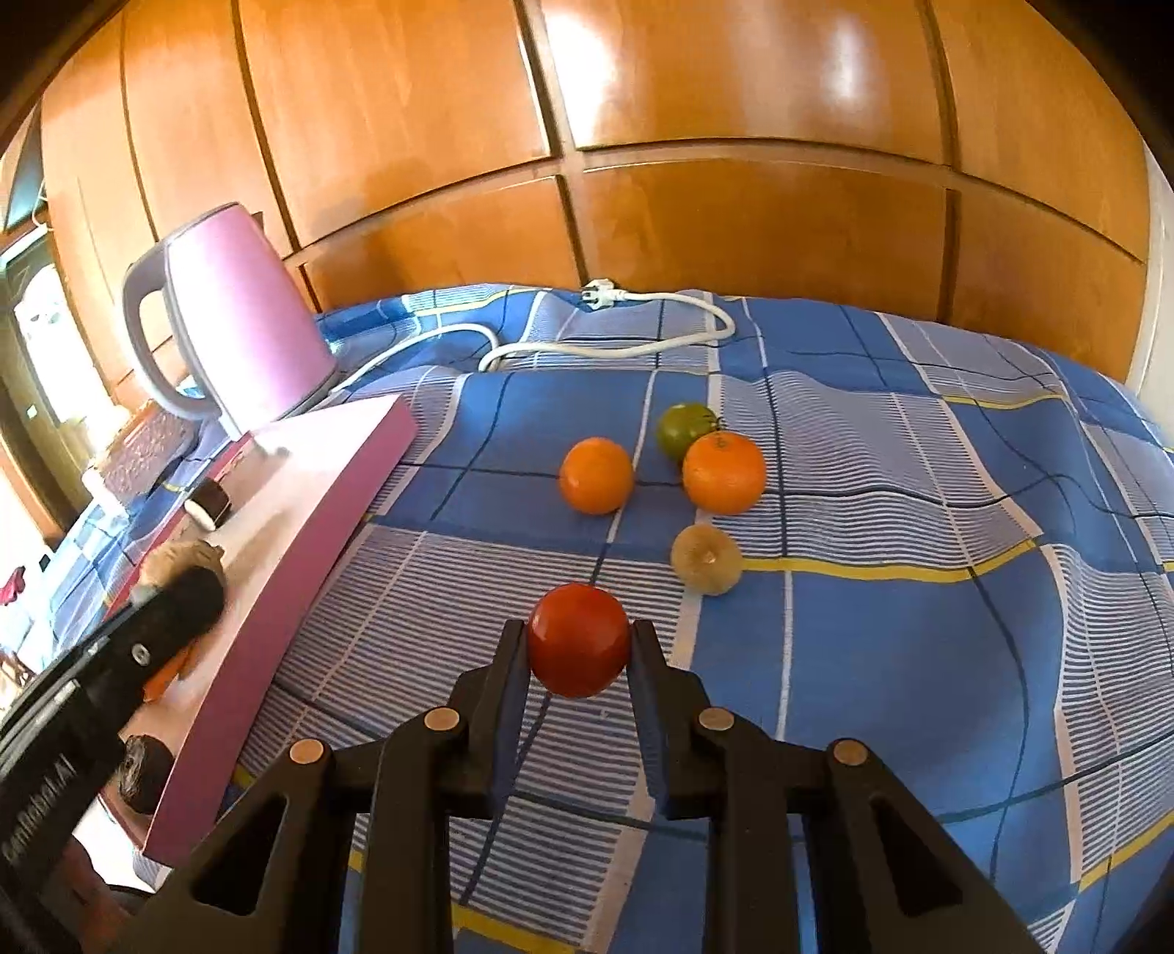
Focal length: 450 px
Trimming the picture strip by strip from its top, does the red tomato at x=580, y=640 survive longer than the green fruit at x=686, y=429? yes
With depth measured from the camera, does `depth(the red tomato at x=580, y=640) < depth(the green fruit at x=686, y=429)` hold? yes
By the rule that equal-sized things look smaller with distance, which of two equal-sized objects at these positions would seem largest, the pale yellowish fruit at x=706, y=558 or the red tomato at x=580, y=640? the red tomato
